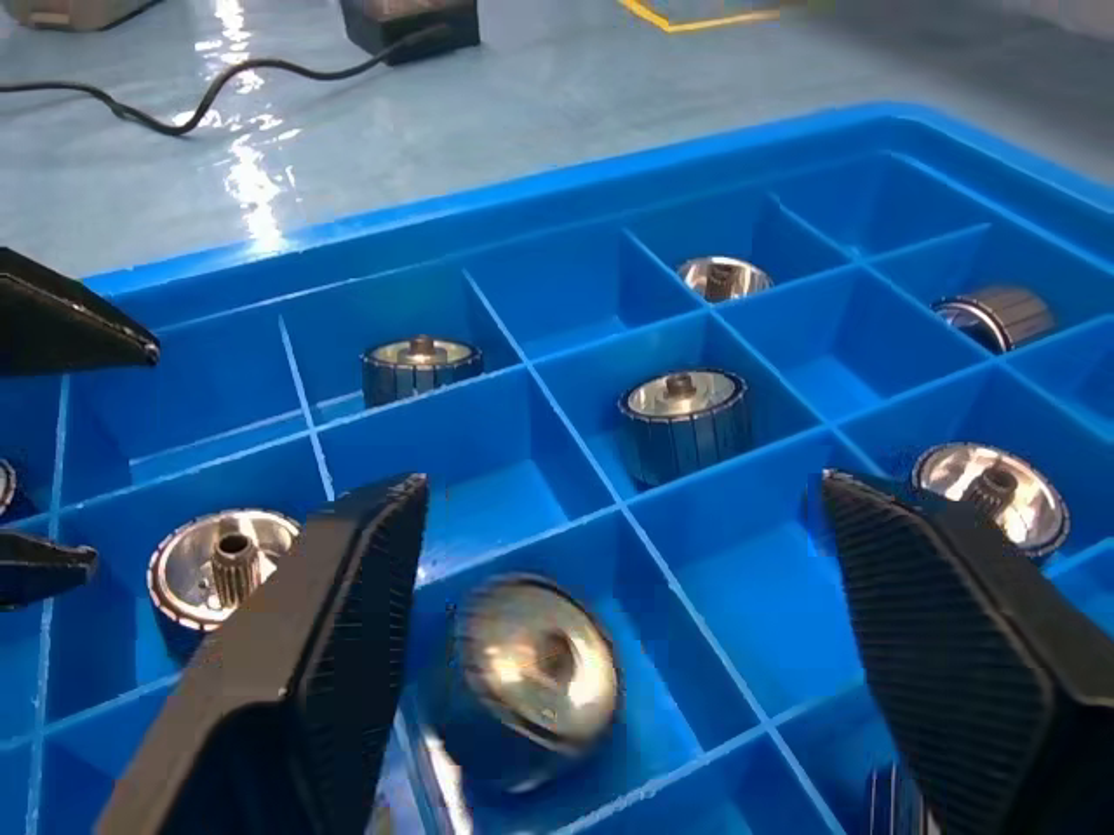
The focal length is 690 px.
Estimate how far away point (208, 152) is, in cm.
40.3
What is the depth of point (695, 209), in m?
0.242
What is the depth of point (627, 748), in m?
0.150
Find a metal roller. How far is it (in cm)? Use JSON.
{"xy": [686, 418], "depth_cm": 18.2}
